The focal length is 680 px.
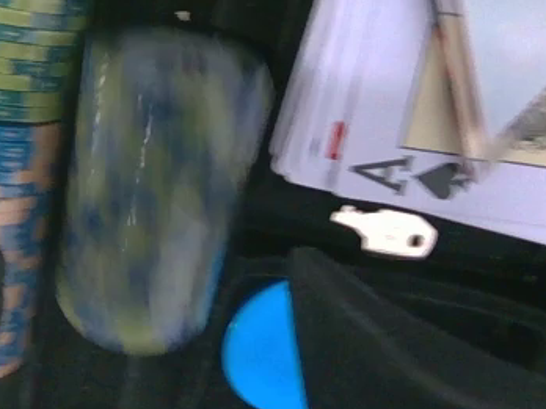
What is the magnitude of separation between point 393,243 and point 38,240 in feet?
0.338

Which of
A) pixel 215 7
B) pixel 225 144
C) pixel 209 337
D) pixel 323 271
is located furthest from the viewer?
pixel 209 337

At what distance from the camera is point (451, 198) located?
18.2cm

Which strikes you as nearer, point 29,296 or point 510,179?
point 29,296

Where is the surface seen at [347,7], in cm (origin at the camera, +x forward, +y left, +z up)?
(15.7, -1.7, 4.5)

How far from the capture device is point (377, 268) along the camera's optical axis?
20.2cm

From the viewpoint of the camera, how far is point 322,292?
116 mm

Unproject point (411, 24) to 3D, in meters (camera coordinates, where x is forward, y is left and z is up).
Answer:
(0.161, -0.031, 0.042)

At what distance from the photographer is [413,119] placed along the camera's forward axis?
0.171m

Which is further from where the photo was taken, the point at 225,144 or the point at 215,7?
the point at 215,7

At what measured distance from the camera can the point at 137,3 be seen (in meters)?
0.166

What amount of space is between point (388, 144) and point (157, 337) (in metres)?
0.073

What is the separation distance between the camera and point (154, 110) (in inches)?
5.55

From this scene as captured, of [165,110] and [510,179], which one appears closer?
[165,110]

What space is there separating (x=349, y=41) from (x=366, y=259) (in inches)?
2.73

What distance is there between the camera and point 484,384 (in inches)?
3.10

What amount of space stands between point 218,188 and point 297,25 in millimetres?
43

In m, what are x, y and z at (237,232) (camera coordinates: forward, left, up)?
(0.191, 0.010, -0.008)

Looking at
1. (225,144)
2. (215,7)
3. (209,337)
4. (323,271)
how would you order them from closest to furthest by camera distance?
(323,271)
(225,144)
(215,7)
(209,337)

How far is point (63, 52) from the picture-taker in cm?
13.9

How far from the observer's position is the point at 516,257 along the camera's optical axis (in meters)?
0.216

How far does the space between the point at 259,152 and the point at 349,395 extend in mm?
89

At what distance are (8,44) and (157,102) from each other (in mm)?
32
